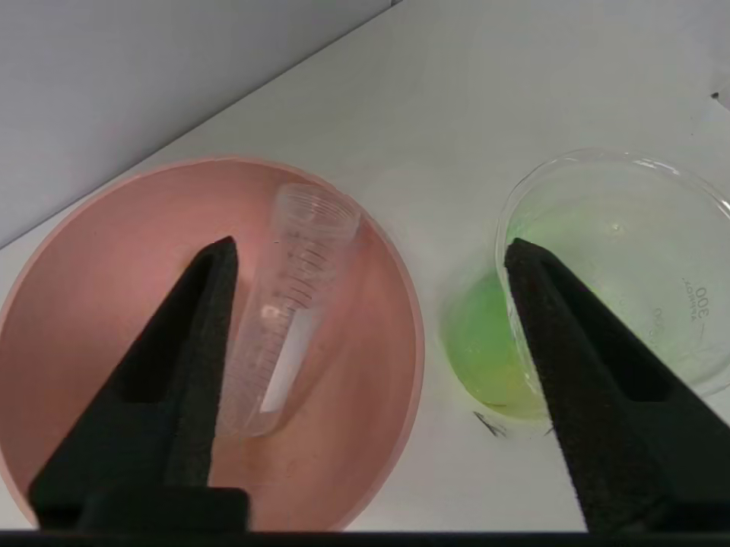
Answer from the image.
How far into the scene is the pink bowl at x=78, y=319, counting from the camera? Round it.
Approximately 20 centimetres.
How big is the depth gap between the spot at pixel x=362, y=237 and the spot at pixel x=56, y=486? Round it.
Approximately 13 centimetres.
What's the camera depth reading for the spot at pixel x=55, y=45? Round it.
Approximately 19 centimetres.
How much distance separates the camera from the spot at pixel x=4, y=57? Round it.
Approximately 18 centimetres.
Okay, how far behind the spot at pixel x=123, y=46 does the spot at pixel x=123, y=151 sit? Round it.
Approximately 5 centimetres.
